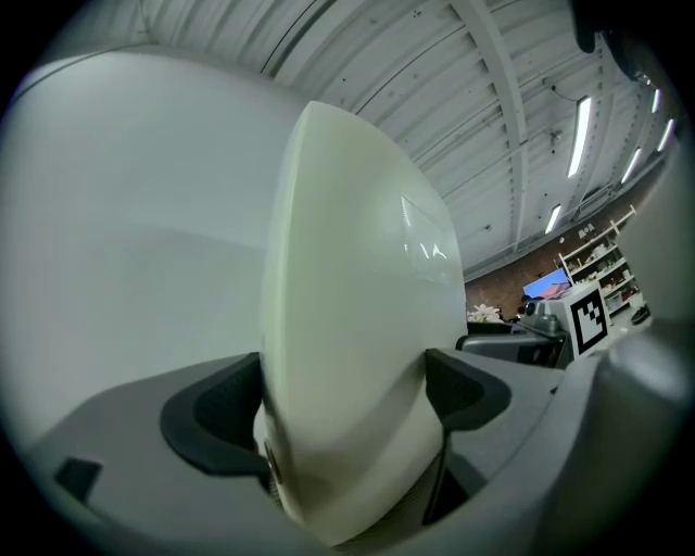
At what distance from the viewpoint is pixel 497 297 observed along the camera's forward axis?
465.2 cm

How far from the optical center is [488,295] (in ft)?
15.80

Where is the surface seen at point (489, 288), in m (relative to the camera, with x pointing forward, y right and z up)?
(4.897, 5.118, -0.457)

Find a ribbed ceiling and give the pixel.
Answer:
[456, 99]

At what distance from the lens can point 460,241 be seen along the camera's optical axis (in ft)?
10.31

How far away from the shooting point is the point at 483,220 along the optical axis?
255.2 centimetres

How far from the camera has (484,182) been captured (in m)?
1.76

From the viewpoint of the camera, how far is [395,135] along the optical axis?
124.7 cm

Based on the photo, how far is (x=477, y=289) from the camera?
16.453 feet

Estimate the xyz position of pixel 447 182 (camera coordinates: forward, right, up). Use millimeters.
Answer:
(1811, 1316, 1236)

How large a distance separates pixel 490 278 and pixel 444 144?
581.0 cm

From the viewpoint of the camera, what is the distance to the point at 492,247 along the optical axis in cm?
358.0

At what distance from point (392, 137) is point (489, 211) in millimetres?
2364
